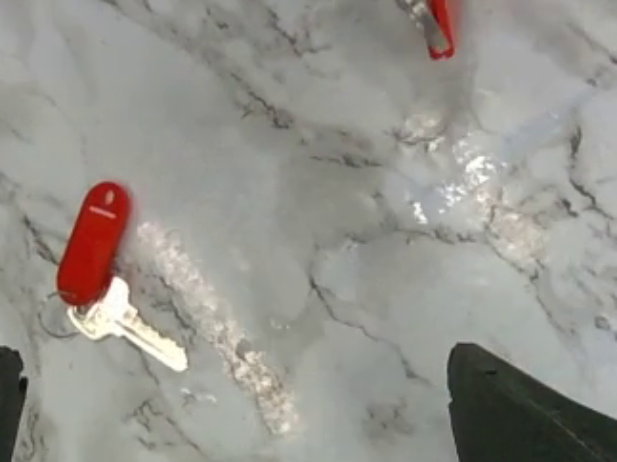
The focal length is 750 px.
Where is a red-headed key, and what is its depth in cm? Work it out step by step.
Location: (85, 273)
Edges: (73, 307), (115, 184)
Size in the image = sqrt((115 - 73)^2 + (307 - 184)^2) = 130 px
True size ≈ 4.9 cm
Depth = focal length * true size / size in the image = 750 * 4.9 / 130 = 28.3 cm
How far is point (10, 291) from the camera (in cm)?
29.7
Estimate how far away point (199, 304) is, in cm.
27.1
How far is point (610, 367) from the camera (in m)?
0.227
